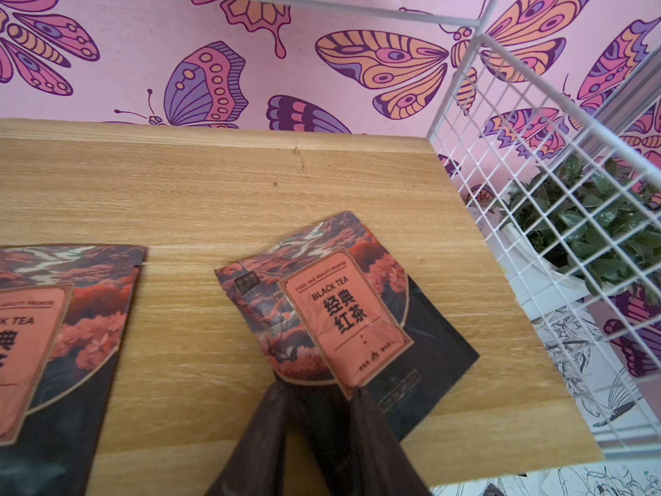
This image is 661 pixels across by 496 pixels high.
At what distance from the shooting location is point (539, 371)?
12.0 cm

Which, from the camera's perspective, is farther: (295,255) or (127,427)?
(295,255)

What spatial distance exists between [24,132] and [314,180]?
18.0cm

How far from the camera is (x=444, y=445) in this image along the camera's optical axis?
9.7 cm

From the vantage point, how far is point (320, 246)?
0.445 feet

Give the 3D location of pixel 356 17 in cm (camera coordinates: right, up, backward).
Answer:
(3.3, 27.5, -35.0)

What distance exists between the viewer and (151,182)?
0.495 ft

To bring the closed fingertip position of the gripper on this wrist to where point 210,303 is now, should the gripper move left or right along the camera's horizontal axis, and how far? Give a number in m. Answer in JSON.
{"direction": "left", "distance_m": 0.047}

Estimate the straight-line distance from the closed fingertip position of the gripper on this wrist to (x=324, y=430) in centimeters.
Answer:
0.9

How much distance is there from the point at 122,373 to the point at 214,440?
0.040 metres

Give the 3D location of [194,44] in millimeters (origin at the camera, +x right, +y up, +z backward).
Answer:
(-176, 248, -350)

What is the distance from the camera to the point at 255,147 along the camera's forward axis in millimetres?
185

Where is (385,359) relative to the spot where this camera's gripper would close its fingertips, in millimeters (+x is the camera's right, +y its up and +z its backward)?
(24, 9, -11)

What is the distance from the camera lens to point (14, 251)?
11.3cm

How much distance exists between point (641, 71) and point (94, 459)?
2.336 feet

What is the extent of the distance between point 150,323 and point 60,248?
0.057 meters

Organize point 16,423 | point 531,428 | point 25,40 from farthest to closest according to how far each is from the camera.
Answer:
point 25,40
point 531,428
point 16,423

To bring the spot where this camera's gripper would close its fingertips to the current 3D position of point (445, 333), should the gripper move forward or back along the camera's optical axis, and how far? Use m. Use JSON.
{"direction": "forward", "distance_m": 0.024}

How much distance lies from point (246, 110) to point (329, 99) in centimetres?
13.0

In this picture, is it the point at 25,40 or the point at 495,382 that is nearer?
the point at 495,382

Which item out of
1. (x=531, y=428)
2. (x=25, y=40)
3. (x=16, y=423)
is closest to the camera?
(x=16, y=423)

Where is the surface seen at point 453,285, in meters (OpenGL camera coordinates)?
(0.060, -0.017, -0.138)

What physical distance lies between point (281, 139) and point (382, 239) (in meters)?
0.103

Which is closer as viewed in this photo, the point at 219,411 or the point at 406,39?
the point at 219,411

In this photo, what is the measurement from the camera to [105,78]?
1.201ft

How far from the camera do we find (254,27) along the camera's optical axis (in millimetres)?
345

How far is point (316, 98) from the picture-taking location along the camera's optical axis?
1.382 ft
